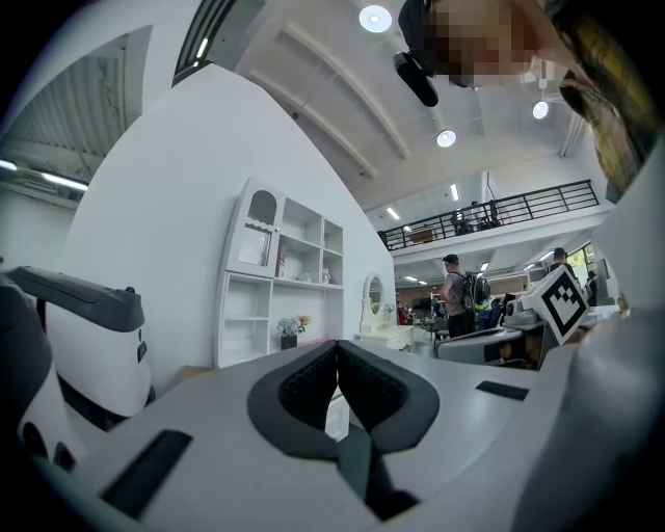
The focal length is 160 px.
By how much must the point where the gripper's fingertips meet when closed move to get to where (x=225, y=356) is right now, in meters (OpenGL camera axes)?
(-0.628, -0.482, -0.617)

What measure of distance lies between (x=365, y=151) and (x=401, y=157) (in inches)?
54.59

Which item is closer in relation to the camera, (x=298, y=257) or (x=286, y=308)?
(x=286, y=308)

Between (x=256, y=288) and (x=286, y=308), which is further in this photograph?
(x=286, y=308)

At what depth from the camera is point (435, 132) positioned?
3646 millimetres

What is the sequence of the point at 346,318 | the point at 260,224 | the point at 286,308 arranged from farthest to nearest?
1. the point at 346,318
2. the point at 286,308
3. the point at 260,224

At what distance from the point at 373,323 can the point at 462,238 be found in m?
3.591

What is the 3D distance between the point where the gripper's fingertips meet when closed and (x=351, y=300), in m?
1.801

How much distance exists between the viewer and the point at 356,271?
80.49 inches

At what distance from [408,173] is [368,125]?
212.2 cm

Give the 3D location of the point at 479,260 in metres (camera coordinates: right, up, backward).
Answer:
(4.777, 0.146, -4.021)

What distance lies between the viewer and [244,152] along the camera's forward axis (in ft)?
3.639

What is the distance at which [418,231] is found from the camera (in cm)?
465.2

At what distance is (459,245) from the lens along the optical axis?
3493 mm

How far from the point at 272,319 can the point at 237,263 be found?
558mm

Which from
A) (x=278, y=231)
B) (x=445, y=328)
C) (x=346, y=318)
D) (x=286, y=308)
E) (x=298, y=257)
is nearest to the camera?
(x=278, y=231)

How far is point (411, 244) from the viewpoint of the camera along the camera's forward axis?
4716 mm

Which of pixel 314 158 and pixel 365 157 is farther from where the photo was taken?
pixel 365 157

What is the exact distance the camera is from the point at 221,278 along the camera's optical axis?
2.601 ft

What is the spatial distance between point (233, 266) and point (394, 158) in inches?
249.21

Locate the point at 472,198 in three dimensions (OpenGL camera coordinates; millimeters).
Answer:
(5425, 2572, -4656)

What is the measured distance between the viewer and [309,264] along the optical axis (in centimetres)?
135.2

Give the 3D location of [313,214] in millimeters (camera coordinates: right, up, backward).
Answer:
(-175, 443, -1339)

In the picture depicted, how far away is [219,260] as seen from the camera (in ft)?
3.011

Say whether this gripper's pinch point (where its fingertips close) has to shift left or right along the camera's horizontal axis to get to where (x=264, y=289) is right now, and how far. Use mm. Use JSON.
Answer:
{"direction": "left", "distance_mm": 464}

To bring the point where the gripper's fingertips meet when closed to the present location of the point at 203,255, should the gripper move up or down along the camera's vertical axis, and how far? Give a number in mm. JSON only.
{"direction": "up", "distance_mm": 116}

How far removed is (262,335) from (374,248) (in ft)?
6.912
